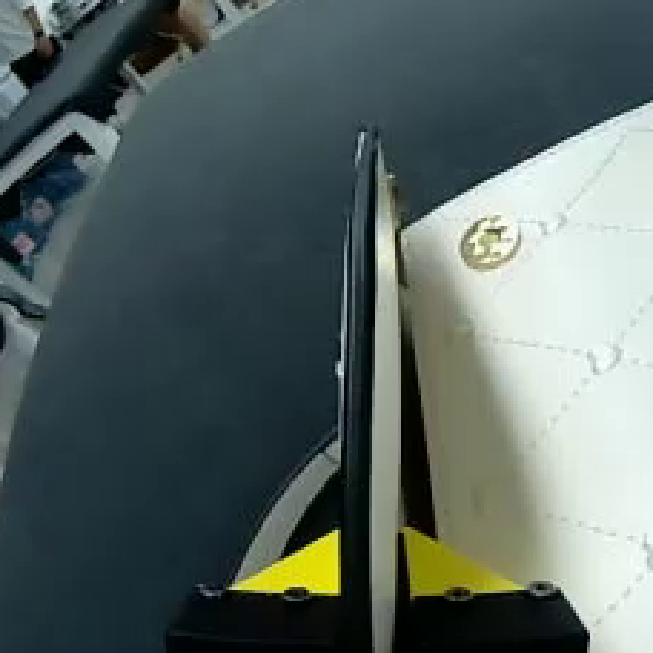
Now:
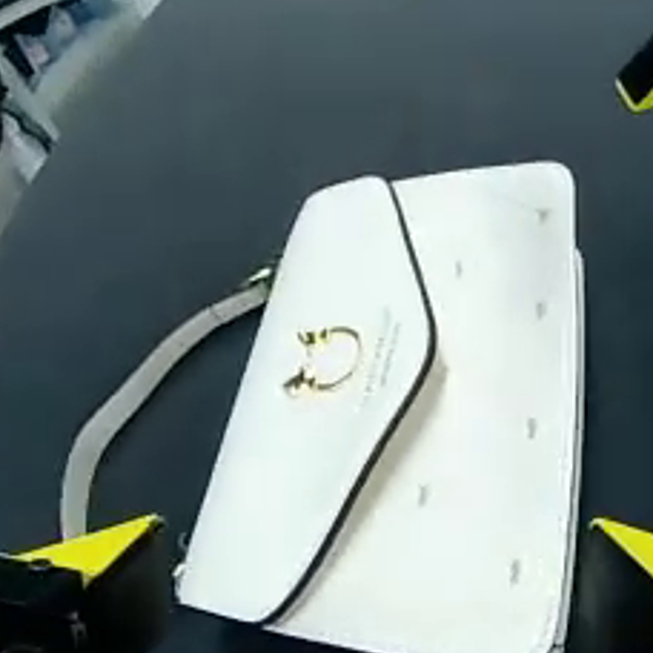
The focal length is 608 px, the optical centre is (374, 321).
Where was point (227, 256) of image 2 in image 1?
[293, 370]
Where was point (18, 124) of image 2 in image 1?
[17, 310]
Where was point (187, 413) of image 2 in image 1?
hidden
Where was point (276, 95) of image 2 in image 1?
[285, 171]
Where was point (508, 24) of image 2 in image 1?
[518, 12]
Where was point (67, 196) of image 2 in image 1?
[74, 359]
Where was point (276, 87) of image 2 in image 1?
[281, 163]
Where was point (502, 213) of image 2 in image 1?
out of view
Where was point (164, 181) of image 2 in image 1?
[183, 307]
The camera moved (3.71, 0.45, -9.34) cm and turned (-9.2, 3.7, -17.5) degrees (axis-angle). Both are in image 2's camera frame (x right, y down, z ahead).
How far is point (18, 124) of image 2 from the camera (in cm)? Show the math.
In image 1: (17, 310)
Lens distortion: too large to triangulate
Estimated depth ≈ 103.9 cm
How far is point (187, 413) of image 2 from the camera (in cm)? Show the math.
In image 1: hidden, so can't triangulate
Estimated depth ≈ 30.0 cm
